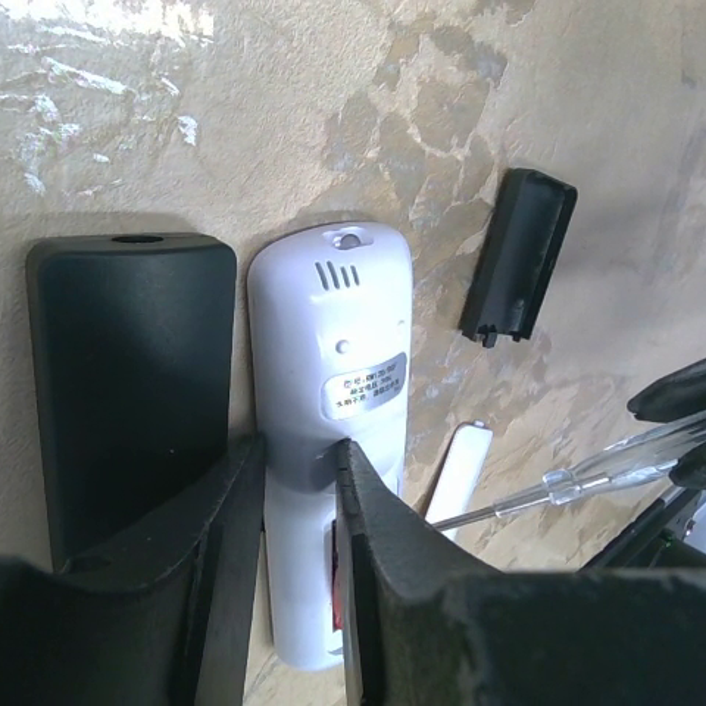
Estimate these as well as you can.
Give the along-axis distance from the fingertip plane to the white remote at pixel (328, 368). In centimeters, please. 0.6 cm
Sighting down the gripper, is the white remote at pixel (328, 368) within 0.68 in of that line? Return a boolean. False
